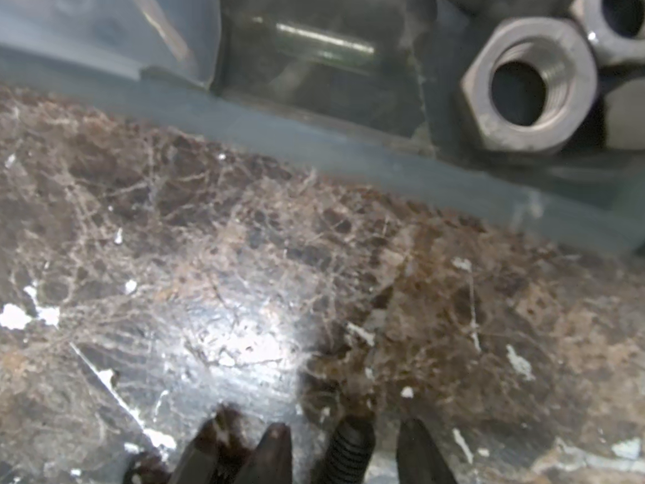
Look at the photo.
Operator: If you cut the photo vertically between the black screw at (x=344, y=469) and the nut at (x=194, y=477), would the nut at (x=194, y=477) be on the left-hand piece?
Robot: Yes.
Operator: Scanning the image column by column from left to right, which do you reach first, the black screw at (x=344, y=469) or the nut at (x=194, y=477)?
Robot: The nut.
